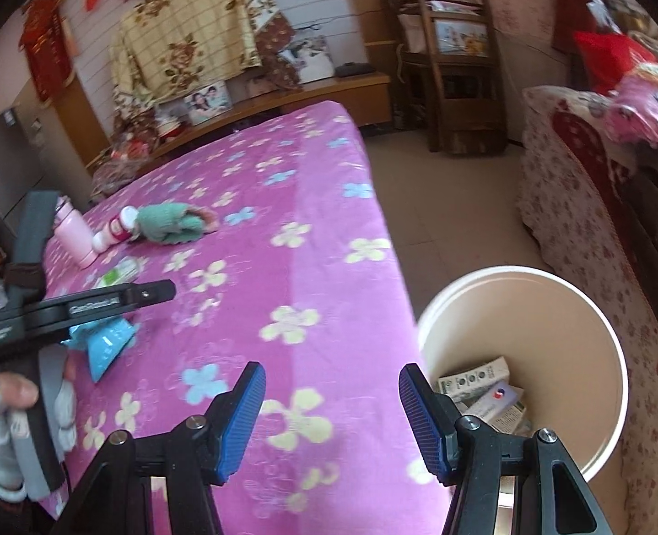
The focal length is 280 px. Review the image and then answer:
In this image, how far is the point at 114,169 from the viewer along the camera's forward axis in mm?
1194

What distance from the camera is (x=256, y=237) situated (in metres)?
0.29

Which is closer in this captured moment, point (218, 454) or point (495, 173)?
point (218, 454)

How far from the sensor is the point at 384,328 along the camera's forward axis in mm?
182

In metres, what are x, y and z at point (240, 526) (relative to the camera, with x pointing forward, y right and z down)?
(0.105, -0.053, 0.148)

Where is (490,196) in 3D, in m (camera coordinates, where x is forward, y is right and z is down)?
(0.930, 0.614, -0.283)

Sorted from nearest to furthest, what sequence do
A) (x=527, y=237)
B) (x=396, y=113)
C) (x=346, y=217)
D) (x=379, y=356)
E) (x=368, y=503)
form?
(x=368, y=503) < (x=379, y=356) < (x=346, y=217) < (x=527, y=237) < (x=396, y=113)

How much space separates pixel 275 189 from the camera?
355 mm

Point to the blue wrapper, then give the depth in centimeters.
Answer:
(105, 341), 20.8 centimeters

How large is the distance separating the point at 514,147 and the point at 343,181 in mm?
1412

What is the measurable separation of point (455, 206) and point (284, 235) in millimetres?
849

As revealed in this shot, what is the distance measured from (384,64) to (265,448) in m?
1.75

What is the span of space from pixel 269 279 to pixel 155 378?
0.440 feet

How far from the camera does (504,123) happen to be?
1023mm

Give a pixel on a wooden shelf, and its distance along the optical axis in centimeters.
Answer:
[458, 75], 103.2 centimeters

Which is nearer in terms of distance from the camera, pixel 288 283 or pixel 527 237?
pixel 288 283

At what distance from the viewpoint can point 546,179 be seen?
557 millimetres

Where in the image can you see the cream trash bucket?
[600, 336]

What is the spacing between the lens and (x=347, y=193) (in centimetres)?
30.7

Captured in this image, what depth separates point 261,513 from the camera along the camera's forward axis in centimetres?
11.0
